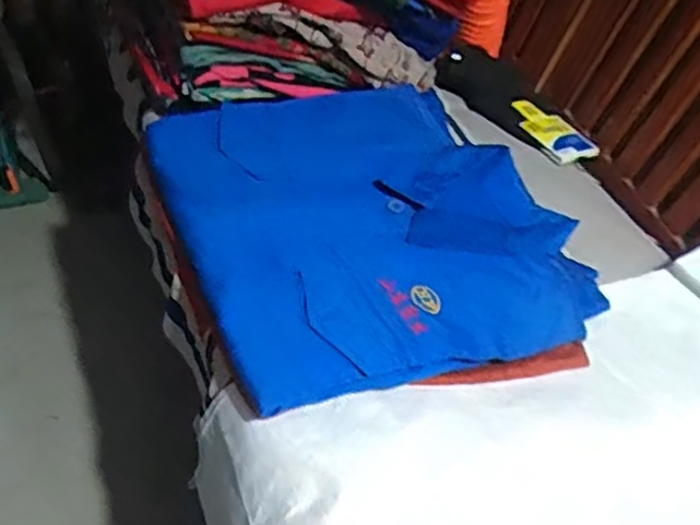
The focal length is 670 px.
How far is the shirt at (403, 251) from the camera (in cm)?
63.5
